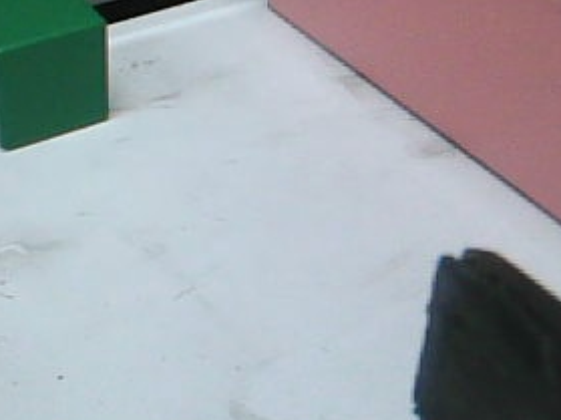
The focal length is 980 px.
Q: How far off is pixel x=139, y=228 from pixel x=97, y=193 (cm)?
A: About 2.5 centimeters
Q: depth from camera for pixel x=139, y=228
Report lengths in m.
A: About 0.368 meters
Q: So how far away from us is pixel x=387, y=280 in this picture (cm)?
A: About 35.7 centimeters
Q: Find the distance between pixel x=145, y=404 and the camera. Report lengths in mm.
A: About 309 millimeters
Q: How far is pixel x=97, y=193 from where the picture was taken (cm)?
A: About 37.9 centimeters
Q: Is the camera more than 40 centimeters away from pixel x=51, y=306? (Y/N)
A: N
